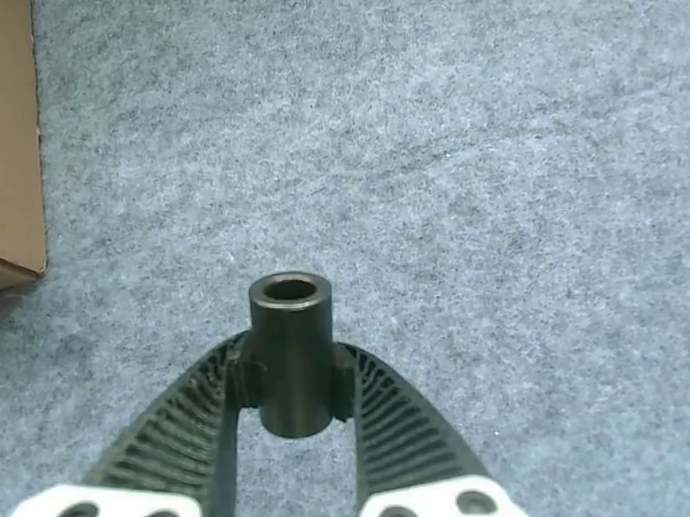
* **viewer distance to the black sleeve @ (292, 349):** 10.6 cm.
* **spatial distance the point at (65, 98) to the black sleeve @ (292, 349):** 17.5 cm.
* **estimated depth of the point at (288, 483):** 15.5 cm.
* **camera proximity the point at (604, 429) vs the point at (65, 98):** The point at (604, 429).
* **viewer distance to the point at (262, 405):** 11.4 cm.
